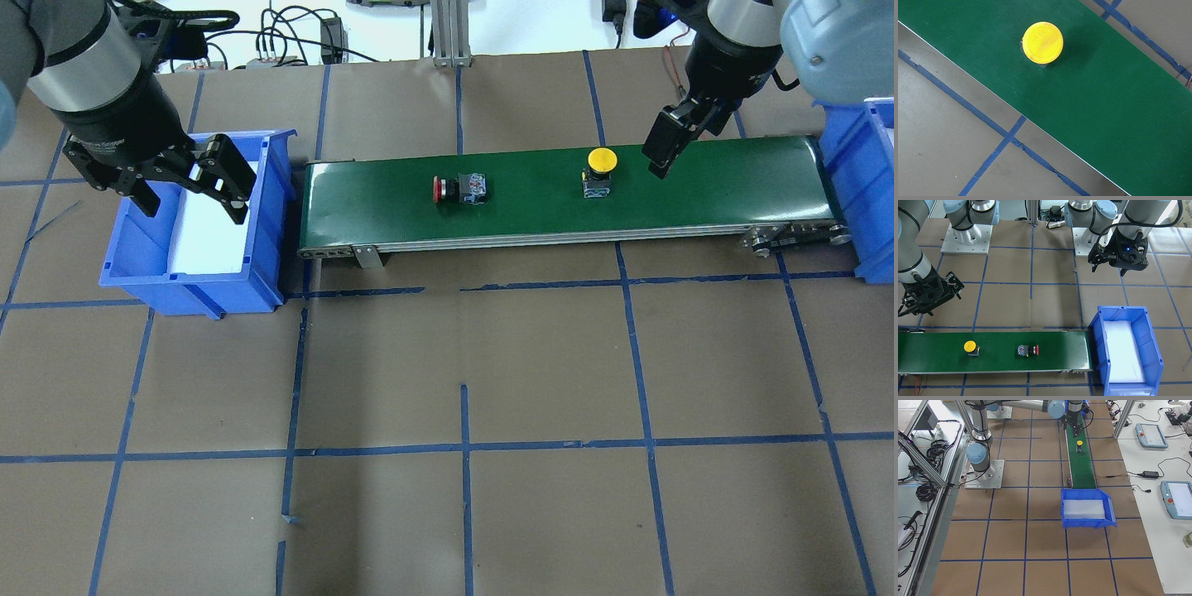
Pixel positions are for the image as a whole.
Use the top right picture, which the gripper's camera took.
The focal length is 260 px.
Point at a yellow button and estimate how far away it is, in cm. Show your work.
Position in the image: (1042, 42)
Edge pixels: (1027, 28), (1057, 57)
Size in the image = √((1057 − 1027)² + (57 − 28)²) = 42 px
Physical size ≈ 4.4 cm
Depth = focal length × physical size / size in the image = 260 × 4.4 / 42 = 27.2 cm
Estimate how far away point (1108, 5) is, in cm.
37.5
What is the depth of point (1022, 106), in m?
0.328
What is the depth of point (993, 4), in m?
0.312
